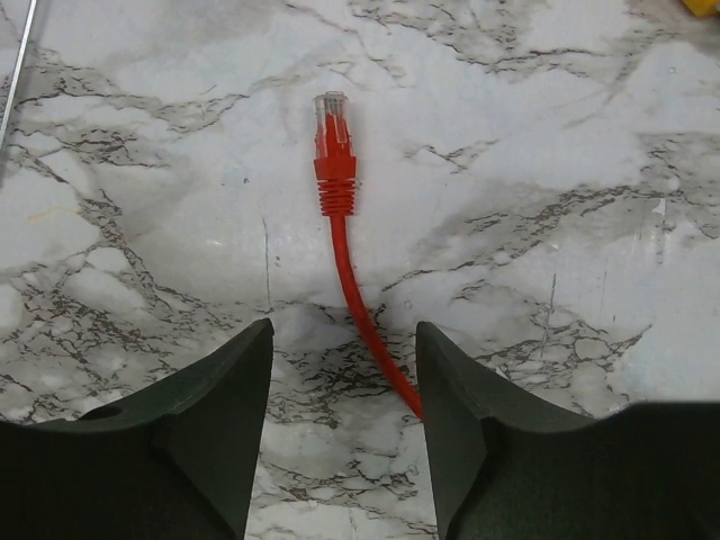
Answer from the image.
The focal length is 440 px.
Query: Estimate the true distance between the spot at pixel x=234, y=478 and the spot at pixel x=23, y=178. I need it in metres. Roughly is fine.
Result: ~0.16 metres
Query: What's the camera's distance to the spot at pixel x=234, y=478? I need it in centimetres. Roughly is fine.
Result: That's 10 centimetres.
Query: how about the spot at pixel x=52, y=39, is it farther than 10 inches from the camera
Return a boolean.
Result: False
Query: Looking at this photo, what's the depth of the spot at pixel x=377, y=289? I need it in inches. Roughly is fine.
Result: Looks like 7 inches.
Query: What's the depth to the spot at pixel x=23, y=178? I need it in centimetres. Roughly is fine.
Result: It's 18 centimetres away.
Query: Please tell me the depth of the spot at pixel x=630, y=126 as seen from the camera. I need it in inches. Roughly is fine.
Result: Roughly 6 inches from the viewpoint.
